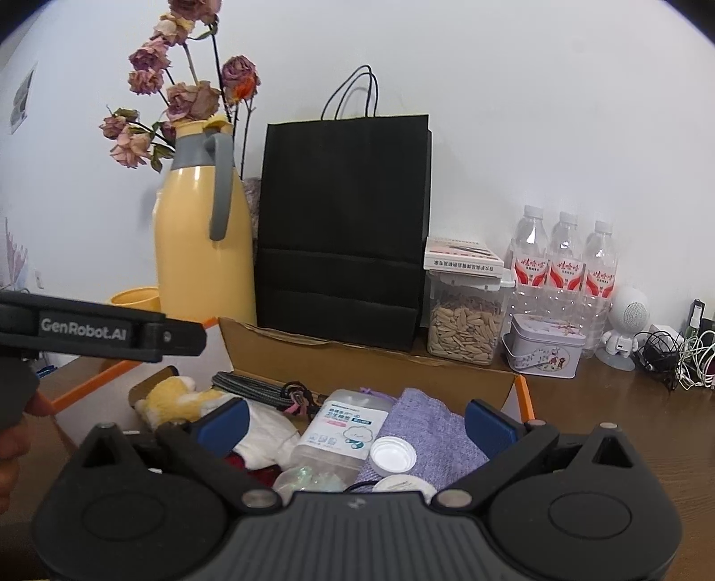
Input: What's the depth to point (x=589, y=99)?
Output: ~361 mm
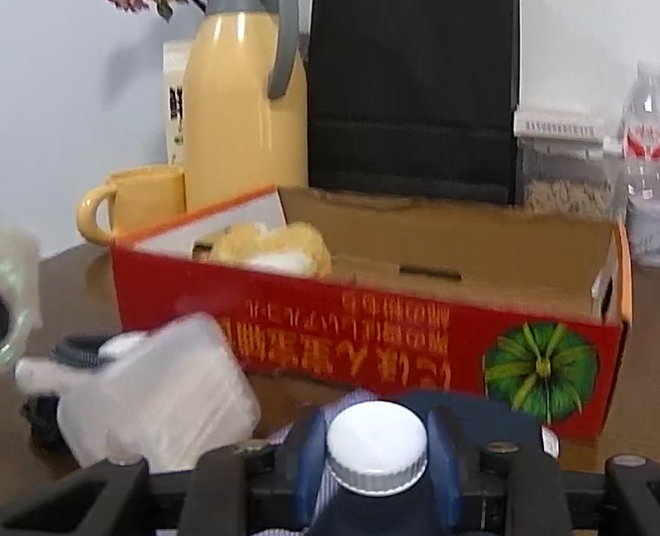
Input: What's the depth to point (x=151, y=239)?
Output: ~418 mm
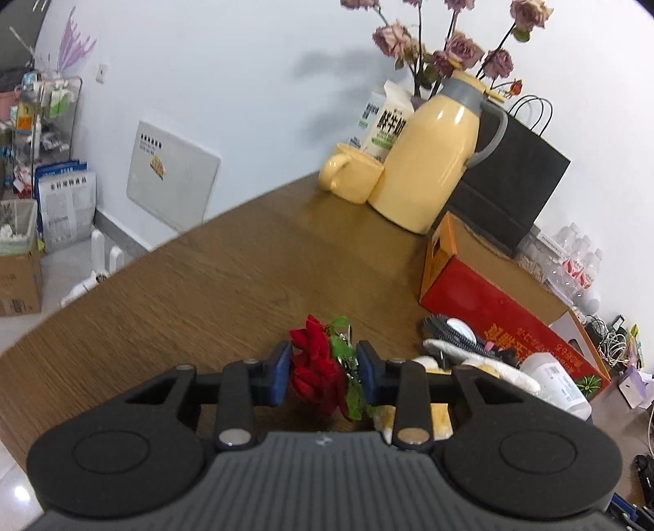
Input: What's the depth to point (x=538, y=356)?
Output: ~229 mm
